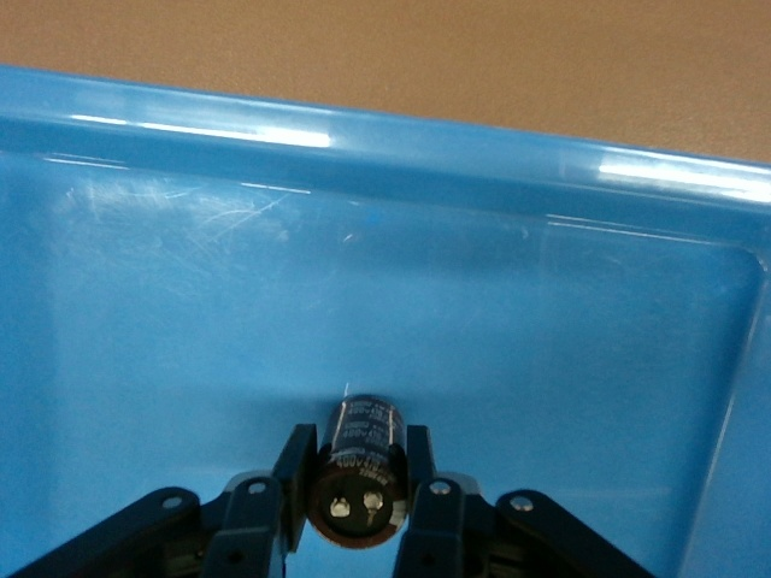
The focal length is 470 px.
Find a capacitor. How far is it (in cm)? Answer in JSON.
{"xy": [359, 473], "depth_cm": 13.0}
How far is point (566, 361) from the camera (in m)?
0.176
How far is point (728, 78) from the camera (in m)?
0.158
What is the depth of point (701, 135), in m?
0.162
